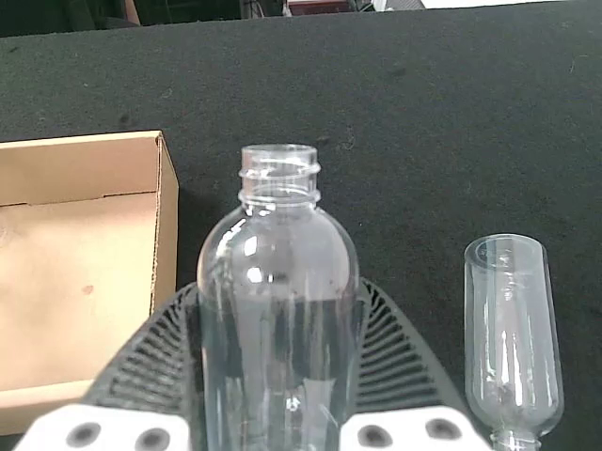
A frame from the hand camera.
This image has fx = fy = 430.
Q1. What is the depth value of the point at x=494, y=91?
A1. 32.6 cm

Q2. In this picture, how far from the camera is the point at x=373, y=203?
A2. 27.5 cm

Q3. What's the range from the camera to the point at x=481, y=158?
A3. 29.2 cm

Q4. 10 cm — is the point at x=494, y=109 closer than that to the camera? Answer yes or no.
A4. no

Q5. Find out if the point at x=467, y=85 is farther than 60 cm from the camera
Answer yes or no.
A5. no

